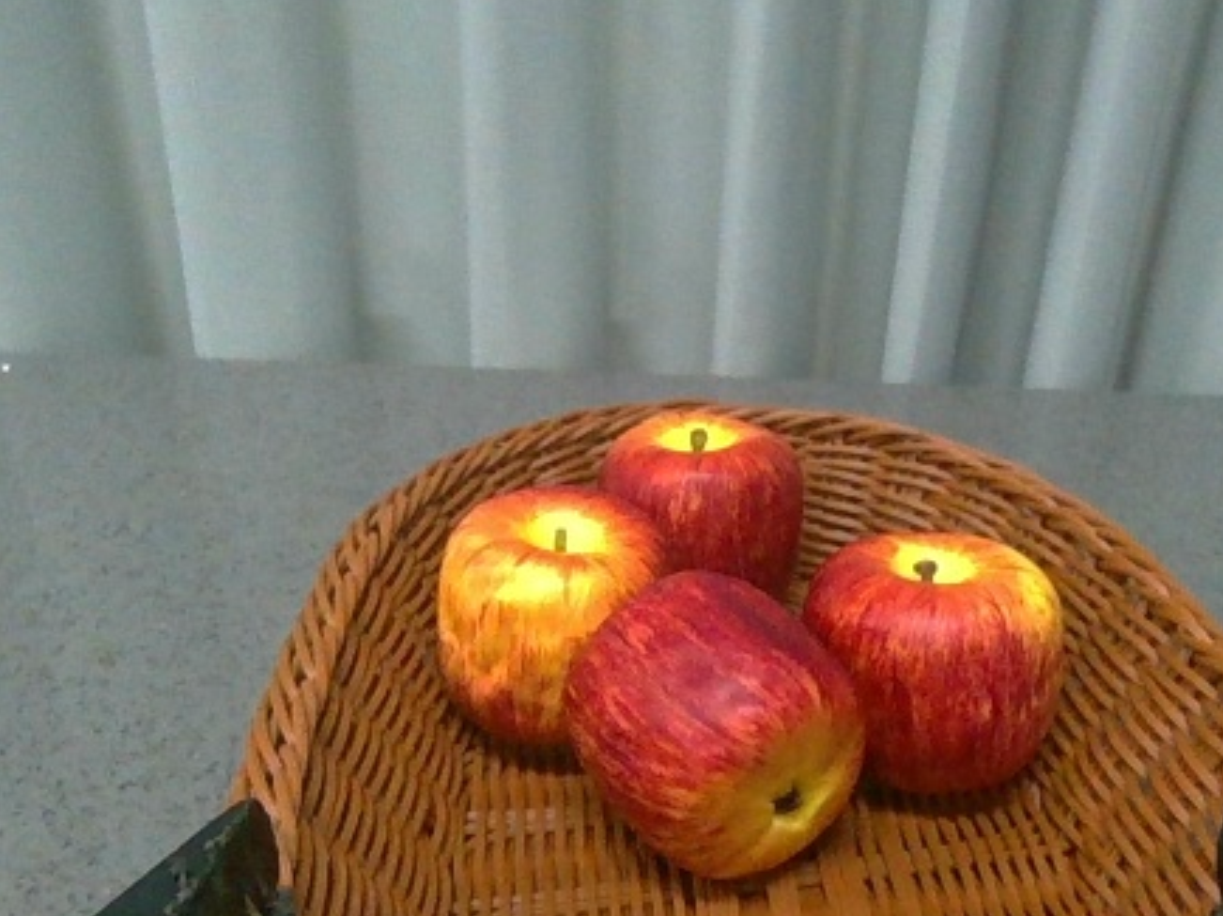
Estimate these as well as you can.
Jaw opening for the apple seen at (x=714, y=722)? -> 7.3 centimeters
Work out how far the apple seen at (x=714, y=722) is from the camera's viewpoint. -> 25.3 centimeters
